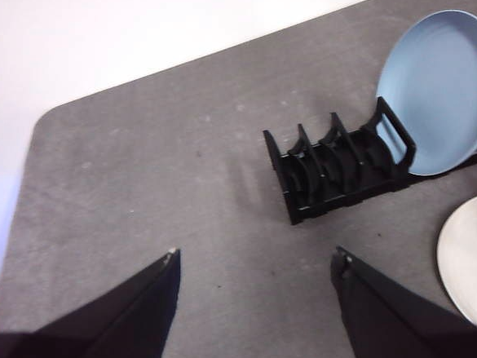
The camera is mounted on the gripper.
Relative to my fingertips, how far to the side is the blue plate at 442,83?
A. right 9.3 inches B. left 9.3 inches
A.
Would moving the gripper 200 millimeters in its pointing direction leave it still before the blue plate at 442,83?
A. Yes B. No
A.
